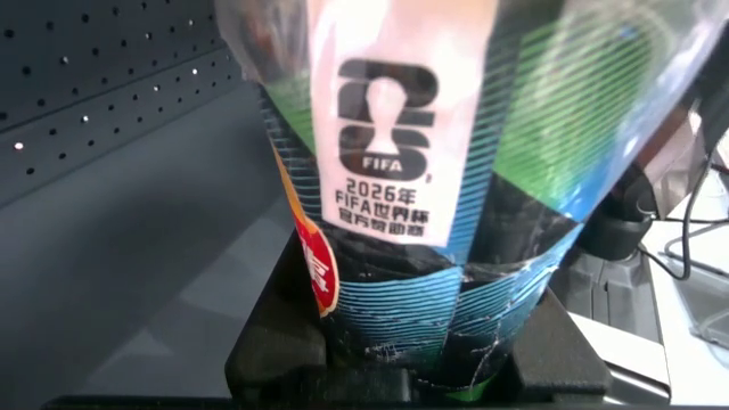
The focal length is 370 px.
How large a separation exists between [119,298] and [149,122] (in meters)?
0.200

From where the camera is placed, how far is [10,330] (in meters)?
0.204

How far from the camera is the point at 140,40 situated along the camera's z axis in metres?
0.315

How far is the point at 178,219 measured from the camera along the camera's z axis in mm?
294

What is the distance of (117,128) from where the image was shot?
334 mm

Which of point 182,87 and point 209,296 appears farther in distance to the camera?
point 182,87

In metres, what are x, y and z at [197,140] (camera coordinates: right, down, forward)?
(-0.167, -0.069, 0.370)

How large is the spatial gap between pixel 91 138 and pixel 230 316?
20.7 centimetres

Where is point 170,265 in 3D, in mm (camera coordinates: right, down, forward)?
(-138, 40, 262)

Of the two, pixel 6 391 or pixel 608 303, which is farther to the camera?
pixel 608 303

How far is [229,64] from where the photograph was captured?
1.421ft

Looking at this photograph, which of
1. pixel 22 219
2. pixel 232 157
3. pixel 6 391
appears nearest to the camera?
pixel 6 391

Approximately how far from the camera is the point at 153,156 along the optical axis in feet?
1.106

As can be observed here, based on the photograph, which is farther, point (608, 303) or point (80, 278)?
point (608, 303)

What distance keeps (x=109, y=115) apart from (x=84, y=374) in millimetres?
222

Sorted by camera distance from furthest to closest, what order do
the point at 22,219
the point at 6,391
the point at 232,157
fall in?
the point at 232,157, the point at 22,219, the point at 6,391

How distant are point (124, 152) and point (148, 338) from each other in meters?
0.190

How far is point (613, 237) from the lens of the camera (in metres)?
0.451

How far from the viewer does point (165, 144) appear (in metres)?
0.354

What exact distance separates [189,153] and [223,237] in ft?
0.367

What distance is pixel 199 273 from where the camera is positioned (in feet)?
0.868

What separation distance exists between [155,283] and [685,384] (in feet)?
1.660

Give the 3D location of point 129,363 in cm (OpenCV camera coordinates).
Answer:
(-13.5, 8.9, 21.0)
